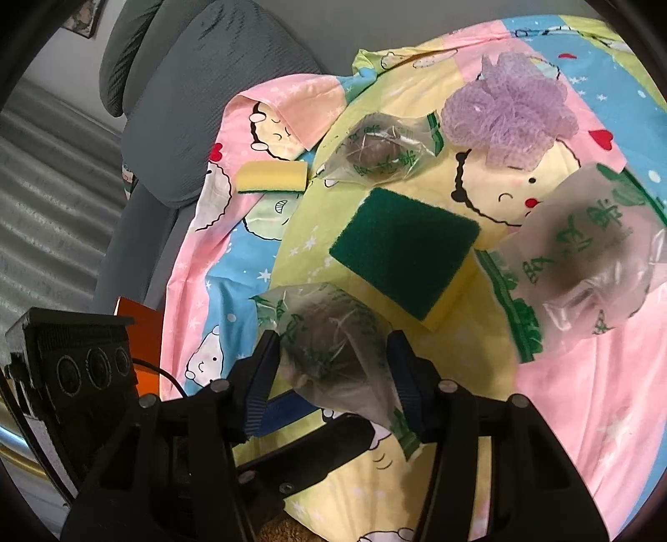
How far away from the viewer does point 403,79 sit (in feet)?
0.966

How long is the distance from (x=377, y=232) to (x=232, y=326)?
215 mm

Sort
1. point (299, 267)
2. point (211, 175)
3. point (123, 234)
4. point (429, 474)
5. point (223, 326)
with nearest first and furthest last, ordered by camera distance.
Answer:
point (429, 474) < point (299, 267) < point (223, 326) < point (211, 175) < point (123, 234)

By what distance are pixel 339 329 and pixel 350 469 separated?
0.372 ft

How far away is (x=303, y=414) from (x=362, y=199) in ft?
0.611

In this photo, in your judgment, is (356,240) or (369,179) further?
(369,179)

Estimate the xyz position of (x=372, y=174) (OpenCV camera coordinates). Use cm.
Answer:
(3.1, -8.2, 20.3)

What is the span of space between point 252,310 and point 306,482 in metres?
0.247

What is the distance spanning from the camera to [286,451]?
73mm

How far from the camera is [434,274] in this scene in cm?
12.9

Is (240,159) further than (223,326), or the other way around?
(240,159)

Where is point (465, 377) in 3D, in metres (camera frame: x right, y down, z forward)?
(0.073, 0.059, 0.121)

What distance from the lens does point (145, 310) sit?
0.434 m

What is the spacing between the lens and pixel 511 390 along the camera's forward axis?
10.1cm

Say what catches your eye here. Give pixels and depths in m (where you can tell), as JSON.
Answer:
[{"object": "purple mesh puff", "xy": [509, 109]}, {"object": "cartoon bedsheet", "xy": [584, 396]}, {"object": "green-topped yellow sponge", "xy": [400, 250], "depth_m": 0.149}]

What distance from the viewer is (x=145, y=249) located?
0.761 m

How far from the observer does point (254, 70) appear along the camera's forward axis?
29.7cm

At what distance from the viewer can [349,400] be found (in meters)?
0.100
